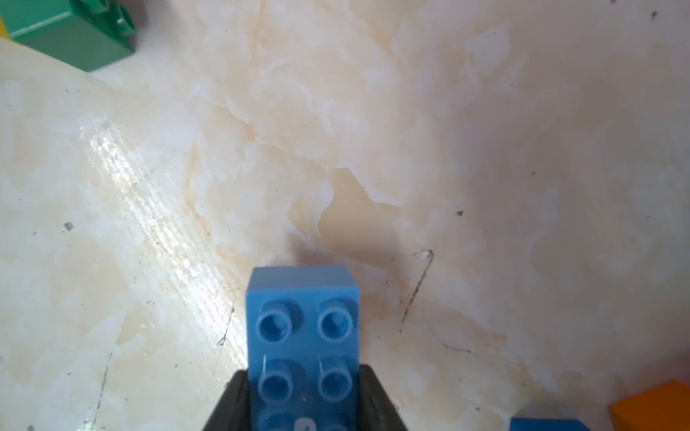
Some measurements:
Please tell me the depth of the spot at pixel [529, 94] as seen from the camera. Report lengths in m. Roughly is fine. 0.13 metres, roughly.
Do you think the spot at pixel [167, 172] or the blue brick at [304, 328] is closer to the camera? The blue brick at [304, 328] is closer to the camera.
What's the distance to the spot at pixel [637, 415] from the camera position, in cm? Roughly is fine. It's about 15 centimetres away.
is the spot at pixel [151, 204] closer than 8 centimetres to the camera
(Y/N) N
